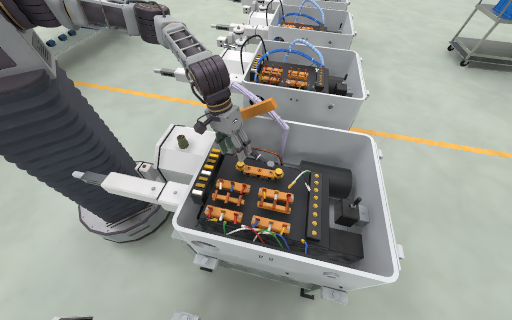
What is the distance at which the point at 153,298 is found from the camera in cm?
127.5

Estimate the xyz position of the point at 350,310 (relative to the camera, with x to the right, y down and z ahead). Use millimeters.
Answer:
(605, 963, 1264)

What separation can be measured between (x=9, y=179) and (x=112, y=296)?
154.5cm

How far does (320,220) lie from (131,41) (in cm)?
440.3

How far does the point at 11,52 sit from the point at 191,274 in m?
1.39

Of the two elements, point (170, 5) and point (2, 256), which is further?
point (170, 5)

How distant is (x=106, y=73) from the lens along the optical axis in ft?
9.35

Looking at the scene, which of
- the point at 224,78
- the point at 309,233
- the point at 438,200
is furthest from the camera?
the point at 438,200

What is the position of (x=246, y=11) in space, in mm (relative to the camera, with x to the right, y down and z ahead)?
(-95, -1479, 1967)

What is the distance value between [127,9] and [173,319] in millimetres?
989

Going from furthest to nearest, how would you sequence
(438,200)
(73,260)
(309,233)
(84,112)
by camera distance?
(438,200) > (73,260) > (84,112) > (309,233)

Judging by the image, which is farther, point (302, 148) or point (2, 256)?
point (2, 256)

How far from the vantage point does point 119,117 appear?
7.538 ft

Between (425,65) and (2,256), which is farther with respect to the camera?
(425,65)

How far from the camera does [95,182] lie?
73.0 cm

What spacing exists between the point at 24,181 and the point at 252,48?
3.38 meters

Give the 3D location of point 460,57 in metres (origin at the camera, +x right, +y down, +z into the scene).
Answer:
(3.567, -1.788, 3.446)

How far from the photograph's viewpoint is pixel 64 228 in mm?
1525

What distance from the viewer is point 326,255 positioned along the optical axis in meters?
0.73

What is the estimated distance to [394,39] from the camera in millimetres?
3836

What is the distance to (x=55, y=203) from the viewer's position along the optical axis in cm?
164.5

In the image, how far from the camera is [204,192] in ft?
2.00

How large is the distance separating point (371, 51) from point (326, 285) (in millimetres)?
4079
